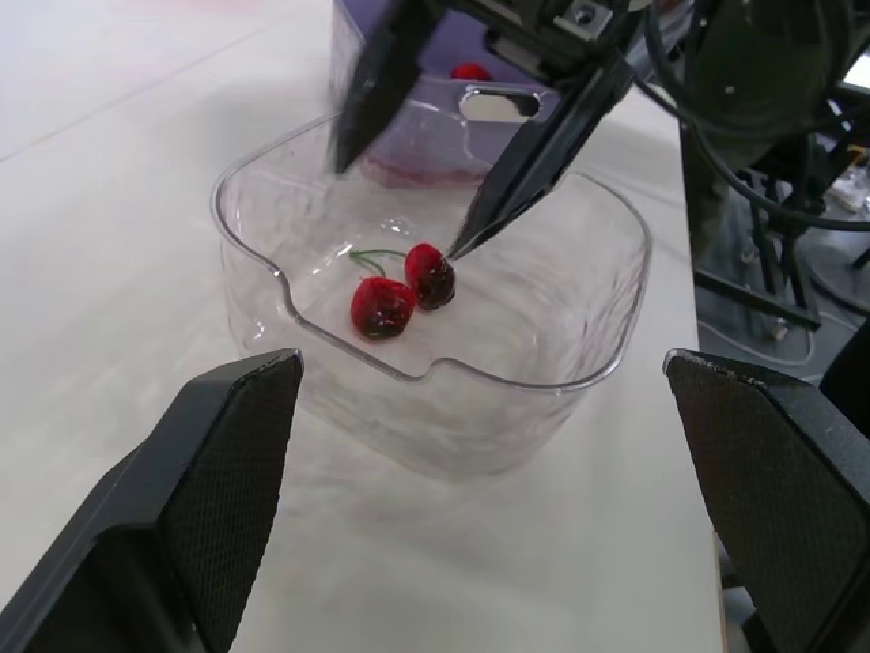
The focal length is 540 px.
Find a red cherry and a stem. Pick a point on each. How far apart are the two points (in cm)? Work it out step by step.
Red cherry: pixel (430, 275), depth ≈ 27.3 cm
Stem: pixel (358, 257), depth ≈ 29.6 cm
Difference across the image ≈ 4.2 cm
Depth difference = 29.6 − 27.3 = 2.3 cm
Straight-line distance = √(difference across the image² + depth difference²) = √(4.2² + 2.3²) = 4.8 cm
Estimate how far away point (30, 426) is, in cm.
19.0
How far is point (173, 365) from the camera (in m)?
0.220
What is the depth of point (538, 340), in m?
0.284
